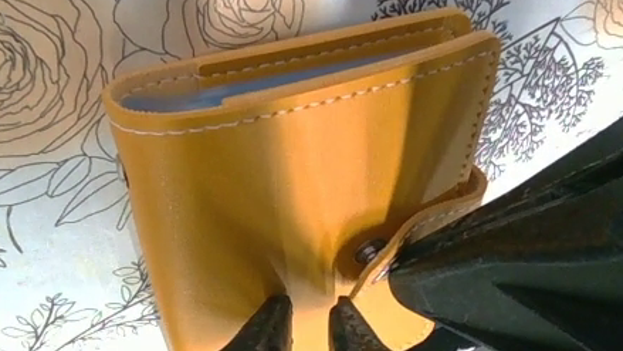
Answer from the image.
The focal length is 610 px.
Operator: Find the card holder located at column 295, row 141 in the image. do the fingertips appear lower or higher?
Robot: Lower.
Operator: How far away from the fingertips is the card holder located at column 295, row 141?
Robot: Approximately 52 mm.
